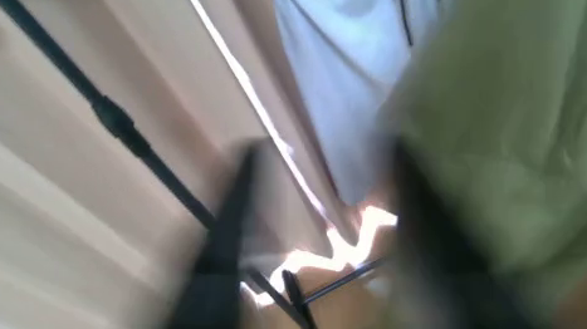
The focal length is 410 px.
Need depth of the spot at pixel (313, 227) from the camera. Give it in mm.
1109
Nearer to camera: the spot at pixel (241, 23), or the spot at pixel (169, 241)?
spot at pixel (241, 23)
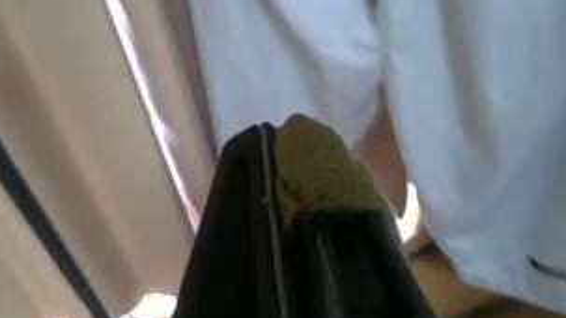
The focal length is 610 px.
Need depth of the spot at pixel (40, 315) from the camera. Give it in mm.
1130
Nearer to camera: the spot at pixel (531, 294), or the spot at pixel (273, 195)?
spot at pixel (273, 195)
